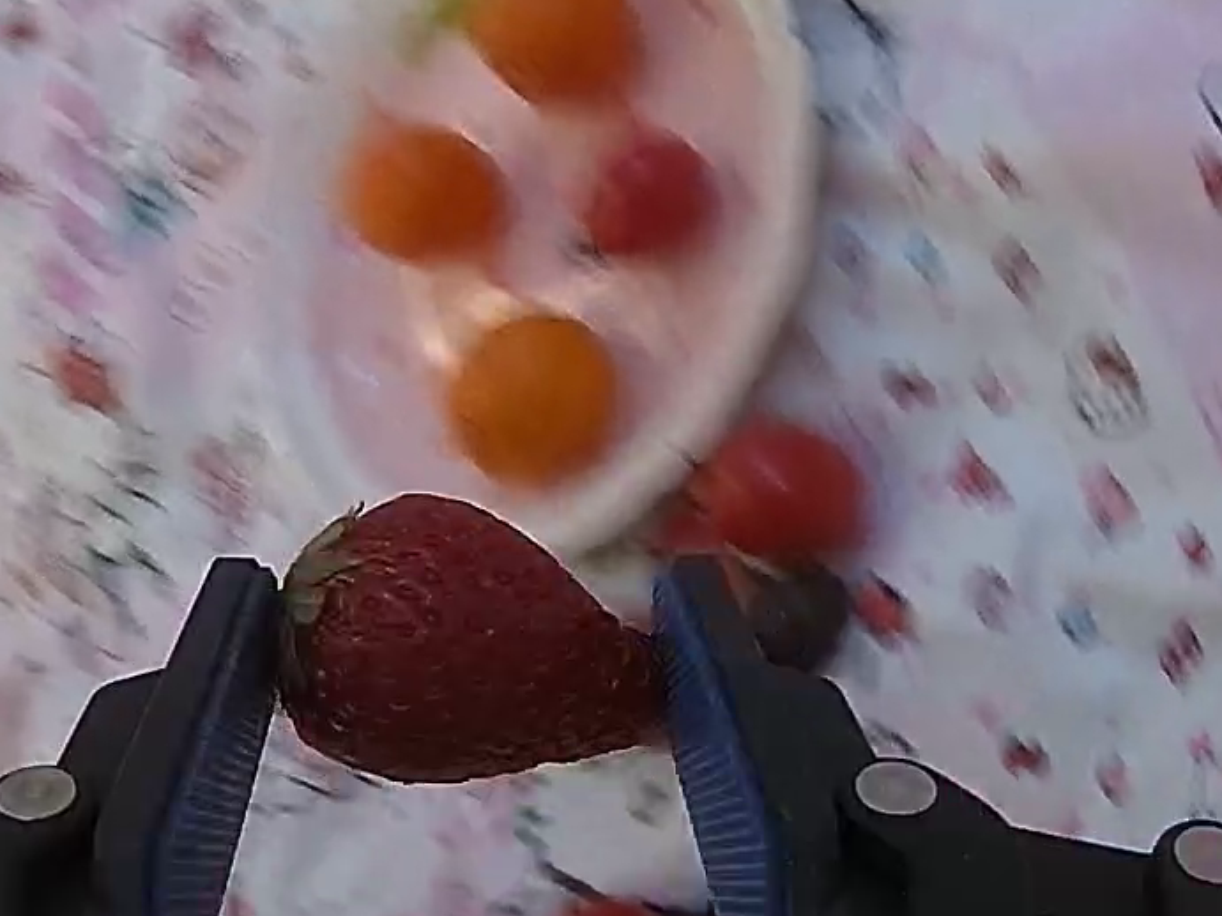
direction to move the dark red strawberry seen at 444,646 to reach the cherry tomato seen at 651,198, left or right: right
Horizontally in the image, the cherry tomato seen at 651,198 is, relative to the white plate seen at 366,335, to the right.
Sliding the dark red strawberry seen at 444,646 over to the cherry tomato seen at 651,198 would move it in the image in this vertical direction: up.
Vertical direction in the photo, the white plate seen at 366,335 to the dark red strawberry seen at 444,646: down.
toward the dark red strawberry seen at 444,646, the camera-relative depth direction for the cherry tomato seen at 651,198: closer
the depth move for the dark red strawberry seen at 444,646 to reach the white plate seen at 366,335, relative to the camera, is farther
